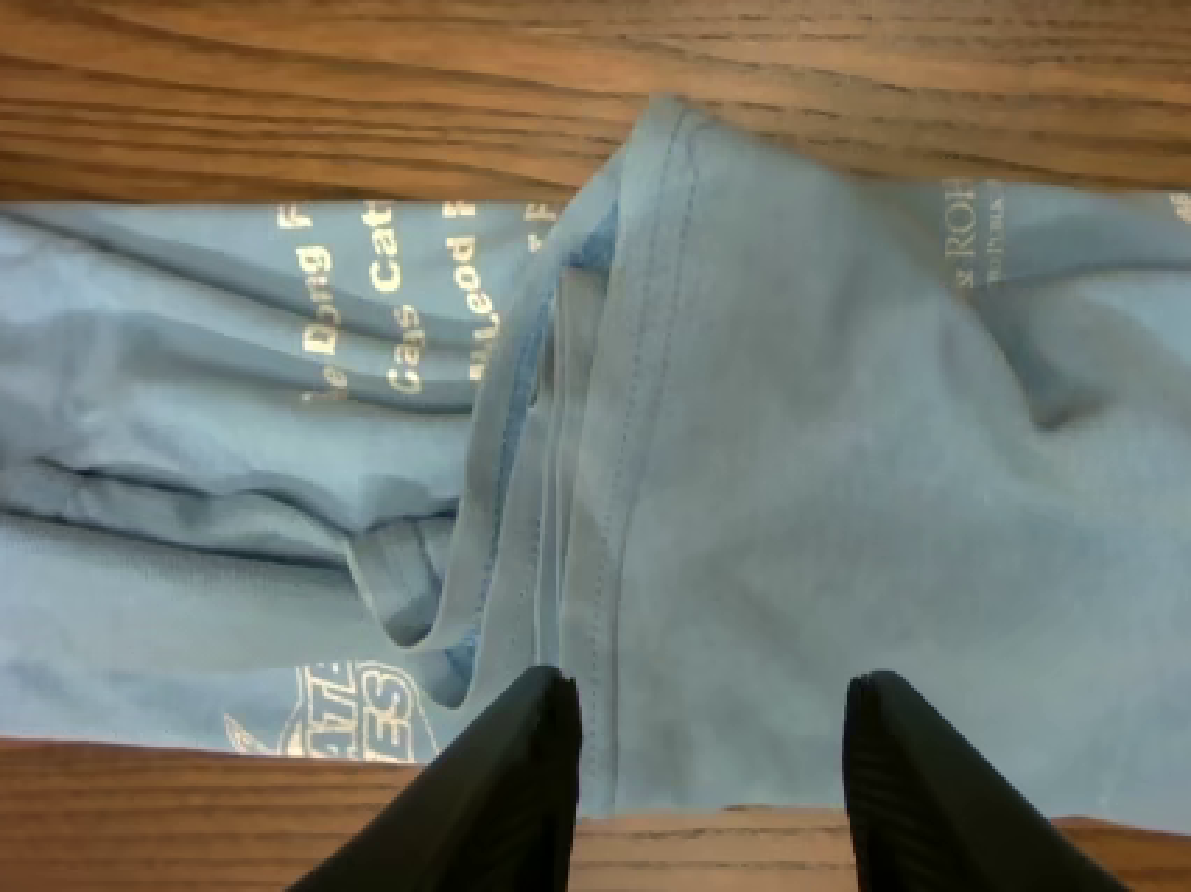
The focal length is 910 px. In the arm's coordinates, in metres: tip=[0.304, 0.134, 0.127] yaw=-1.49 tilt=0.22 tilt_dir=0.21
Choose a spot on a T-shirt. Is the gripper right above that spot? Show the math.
T-shirt: at (968, 432)
Spot straight below the gripper: (723, 452)
Gap right in the picture ≈ 0.051 m
Gap up in the picture ≈ 0.006 m
Picture right, in the arm's axes = (cos(yaw), sin(yaw)) = (cos(-1.49), sin(-1.49)) = (0.081, -0.997)
Picture up, in the arm's axes = (-sin(yaw), cos(yaw)) = (0.997, 0.081)
Move = gap right × picture right + gap up × picture up = 0.051 × (0.081, -0.997) + 0.006 × (0.997, 0.081) = (0.010, -0.050) m
Goal = tip + move = (0.304, 0.134) + (0.010, -0.050) = (0.314, 0.084) m
Length of the move = √(0.010² + (-0.050)²) = 0.051 m
Lined up (within 0.02 m)? 0.051 ≥ 0.02, so no
